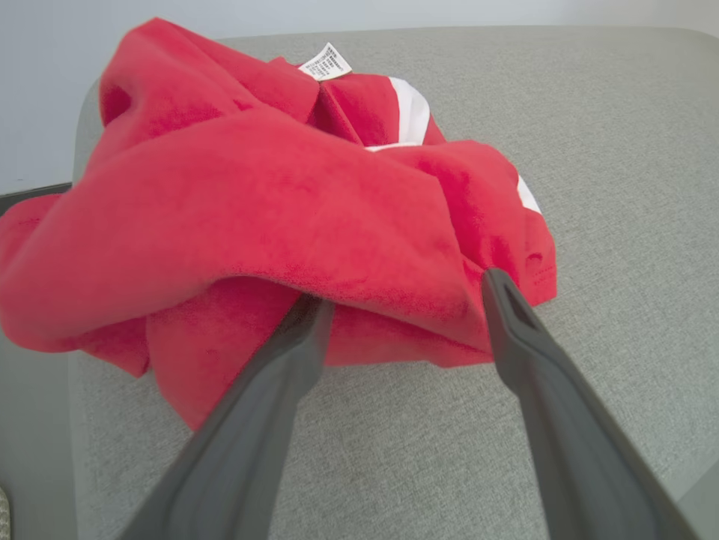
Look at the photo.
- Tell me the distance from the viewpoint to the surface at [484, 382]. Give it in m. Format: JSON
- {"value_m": 0.206}
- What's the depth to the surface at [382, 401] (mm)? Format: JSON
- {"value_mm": 203}
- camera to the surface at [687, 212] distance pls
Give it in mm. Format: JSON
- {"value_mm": 301}
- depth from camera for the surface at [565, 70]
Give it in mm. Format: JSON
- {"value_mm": 437}
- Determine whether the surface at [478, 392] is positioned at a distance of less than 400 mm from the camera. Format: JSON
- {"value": true}
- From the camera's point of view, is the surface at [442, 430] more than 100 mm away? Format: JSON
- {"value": true}
